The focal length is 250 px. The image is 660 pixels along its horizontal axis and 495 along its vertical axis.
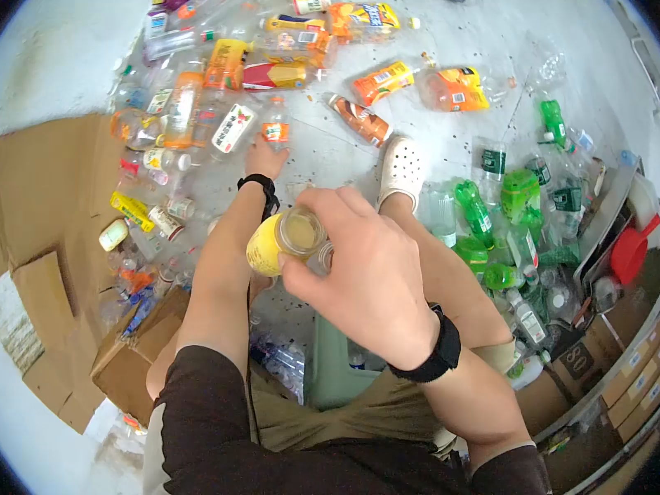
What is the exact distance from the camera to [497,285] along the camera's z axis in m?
0.545

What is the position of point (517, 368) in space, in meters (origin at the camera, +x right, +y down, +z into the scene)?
(0.620, 0.405, 0.593)

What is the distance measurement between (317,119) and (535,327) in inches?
32.09

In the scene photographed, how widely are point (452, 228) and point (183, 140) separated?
2.140ft

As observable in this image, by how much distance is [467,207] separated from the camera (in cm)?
56.0

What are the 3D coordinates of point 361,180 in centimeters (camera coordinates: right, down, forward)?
(7.4, -15.7, 58.2)

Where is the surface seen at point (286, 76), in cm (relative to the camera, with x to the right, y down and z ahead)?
(-8.8, -34.8, 42.5)

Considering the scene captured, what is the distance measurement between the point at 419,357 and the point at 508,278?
0.556m

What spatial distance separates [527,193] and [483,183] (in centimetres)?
12.9

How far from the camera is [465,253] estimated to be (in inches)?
22.04

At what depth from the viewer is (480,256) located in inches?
21.95

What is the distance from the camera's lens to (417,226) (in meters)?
0.457

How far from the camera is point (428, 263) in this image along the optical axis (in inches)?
14.59

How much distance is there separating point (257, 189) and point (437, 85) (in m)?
0.418

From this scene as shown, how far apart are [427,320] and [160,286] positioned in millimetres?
804

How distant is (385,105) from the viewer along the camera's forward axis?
49.3cm

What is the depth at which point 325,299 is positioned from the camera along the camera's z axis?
0.165 m

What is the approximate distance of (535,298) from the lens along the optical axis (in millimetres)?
552
